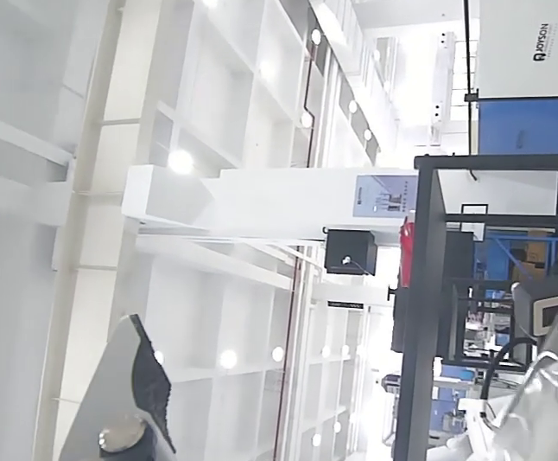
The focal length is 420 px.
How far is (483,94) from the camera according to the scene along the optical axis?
10.516ft

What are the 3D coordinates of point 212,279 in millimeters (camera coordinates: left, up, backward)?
(683, -558, -4554)

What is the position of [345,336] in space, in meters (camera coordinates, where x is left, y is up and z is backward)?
(-0.875, -1.529, -5.698)

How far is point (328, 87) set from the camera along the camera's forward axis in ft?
18.46

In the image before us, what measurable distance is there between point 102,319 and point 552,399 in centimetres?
357.5

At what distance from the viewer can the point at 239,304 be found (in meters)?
4.81

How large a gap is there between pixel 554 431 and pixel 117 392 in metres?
0.09

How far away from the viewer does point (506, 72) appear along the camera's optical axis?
294.6cm

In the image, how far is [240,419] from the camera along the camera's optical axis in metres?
4.69

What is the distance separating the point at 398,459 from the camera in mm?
646

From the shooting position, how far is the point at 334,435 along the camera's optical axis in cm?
550.4

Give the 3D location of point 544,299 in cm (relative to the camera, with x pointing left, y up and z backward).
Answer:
(-18.4, -5.0, -26.2)

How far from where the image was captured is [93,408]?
0.10m

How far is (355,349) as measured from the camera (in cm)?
562.5
